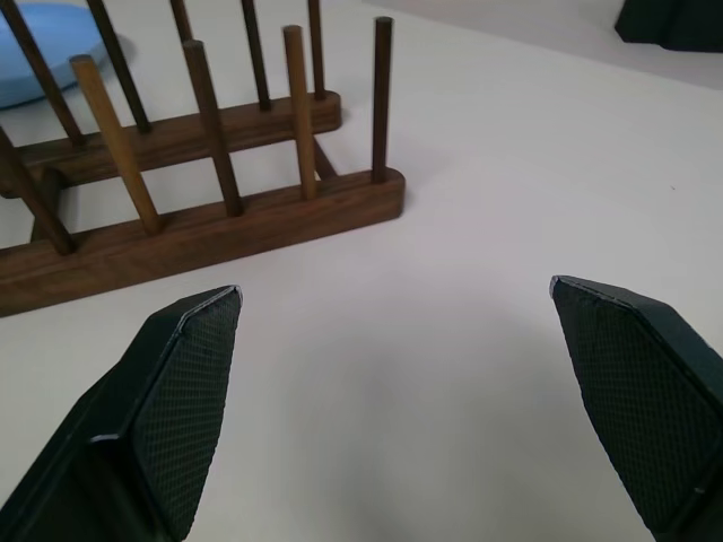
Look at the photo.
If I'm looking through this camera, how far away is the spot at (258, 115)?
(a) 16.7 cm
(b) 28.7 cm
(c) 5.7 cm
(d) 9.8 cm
(b) 28.7 cm
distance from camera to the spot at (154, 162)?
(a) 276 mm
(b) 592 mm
(a) 276 mm
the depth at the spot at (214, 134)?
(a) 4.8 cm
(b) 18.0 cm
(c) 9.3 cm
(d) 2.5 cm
(b) 18.0 cm
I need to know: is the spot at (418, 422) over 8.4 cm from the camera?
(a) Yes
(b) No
(a) Yes
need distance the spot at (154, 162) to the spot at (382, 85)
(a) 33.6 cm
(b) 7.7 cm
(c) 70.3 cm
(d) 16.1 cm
(d) 16.1 cm
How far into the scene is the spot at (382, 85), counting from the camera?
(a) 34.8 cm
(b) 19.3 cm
(b) 19.3 cm
